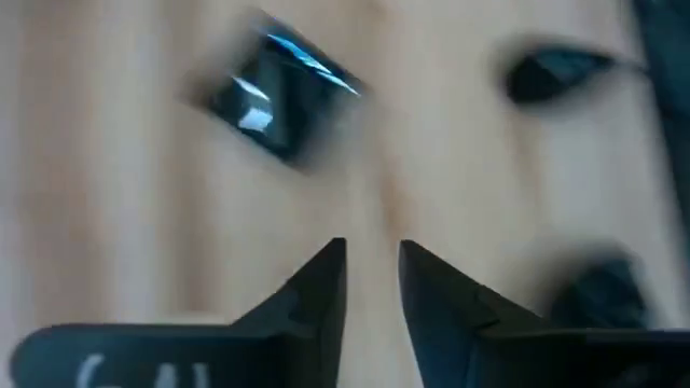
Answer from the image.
how far left-right is the square plate at pixel column 275, row 102 relative to the hand
Use cm. Answer in JSON. Positive means right.
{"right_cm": -4.8}
For the tool to point directly at the square plate at pixel column 275, row 102, does it move up or down in the camera picture? Answer in JSON.
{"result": "up"}
Would the hand remain short of the square plate at pixel column 275, row 102 following a 4.6 cm forward move along its axis? Answer in JSON.
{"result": true}
